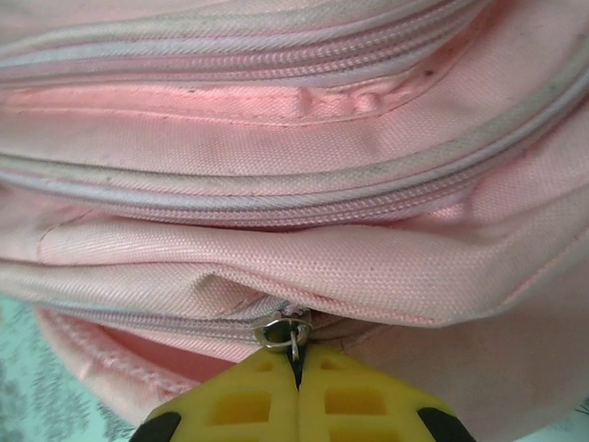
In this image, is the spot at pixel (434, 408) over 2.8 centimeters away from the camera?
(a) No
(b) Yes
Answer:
b
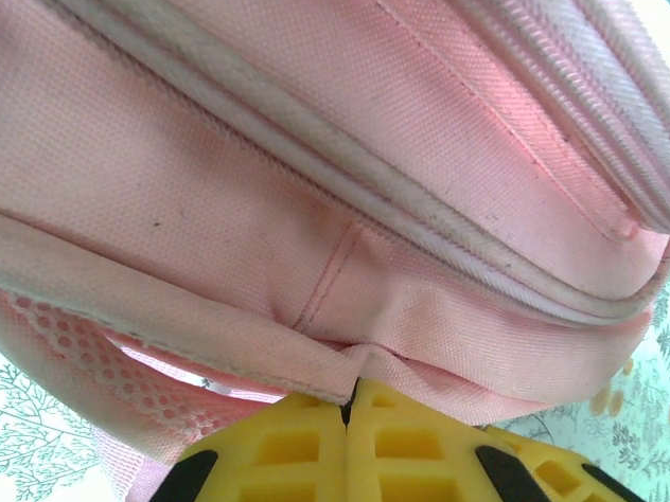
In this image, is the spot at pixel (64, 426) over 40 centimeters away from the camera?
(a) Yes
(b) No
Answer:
b
